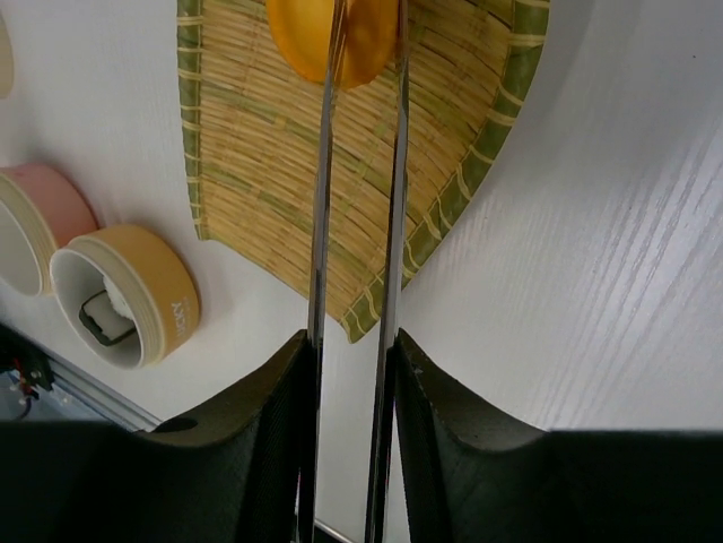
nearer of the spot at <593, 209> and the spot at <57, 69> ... The spot at <593, 209>
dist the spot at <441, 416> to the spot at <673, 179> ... 0.158 m
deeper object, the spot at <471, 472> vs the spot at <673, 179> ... The spot at <673, 179>
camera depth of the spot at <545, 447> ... 0.033 m
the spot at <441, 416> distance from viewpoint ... 0.077 m
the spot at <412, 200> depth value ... 0.208 m
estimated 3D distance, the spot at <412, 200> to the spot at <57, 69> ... 0.301 m
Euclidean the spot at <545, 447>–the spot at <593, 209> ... 0.186 m
